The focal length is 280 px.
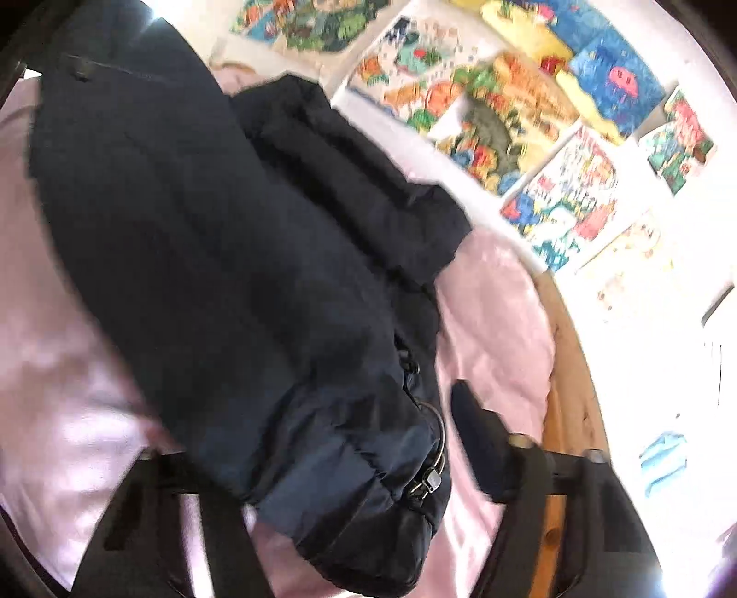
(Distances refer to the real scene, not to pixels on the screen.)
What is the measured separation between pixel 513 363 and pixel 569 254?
0.527m

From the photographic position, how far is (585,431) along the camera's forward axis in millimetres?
317

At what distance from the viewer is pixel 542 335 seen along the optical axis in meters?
0.427

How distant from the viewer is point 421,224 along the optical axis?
1.420ft

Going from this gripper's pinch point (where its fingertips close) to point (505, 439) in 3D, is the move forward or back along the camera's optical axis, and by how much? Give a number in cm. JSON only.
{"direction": "back", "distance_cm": 6.1}

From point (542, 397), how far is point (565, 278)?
1.706ft

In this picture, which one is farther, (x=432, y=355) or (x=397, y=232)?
(x=397, y=232)

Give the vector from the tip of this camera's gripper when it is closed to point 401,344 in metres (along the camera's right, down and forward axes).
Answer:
(0.030, -0.005, 0.146)

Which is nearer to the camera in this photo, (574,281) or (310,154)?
(310,154)

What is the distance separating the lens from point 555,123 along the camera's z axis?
48.2 cm

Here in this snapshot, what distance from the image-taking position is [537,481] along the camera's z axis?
5.2 centimetres

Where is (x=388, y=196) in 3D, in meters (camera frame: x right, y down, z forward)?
(0.028, -0.173, 0.402)

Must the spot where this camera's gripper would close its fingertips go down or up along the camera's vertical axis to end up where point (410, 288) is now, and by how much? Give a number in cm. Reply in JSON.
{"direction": "up", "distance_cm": 6.7}

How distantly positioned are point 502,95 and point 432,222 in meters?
0.447

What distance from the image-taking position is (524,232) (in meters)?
0.684

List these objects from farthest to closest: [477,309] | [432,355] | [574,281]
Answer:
[574,281] → [477,309] → [432,355]

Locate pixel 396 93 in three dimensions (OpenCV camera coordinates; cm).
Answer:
(6.8, -55.8, 56.5)

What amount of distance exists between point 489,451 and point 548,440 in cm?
40.0

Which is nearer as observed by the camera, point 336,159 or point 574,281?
point 336,159

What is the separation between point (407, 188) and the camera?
432 millimetres

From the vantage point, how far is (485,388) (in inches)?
13.36

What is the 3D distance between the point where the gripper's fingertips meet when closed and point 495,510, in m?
0.239

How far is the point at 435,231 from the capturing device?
1.457ft

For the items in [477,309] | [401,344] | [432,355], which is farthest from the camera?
[477,309]

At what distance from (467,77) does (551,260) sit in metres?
0.557

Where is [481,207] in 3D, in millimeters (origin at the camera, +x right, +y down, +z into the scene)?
(301, -283, 690)

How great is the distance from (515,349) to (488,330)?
2.01 inches
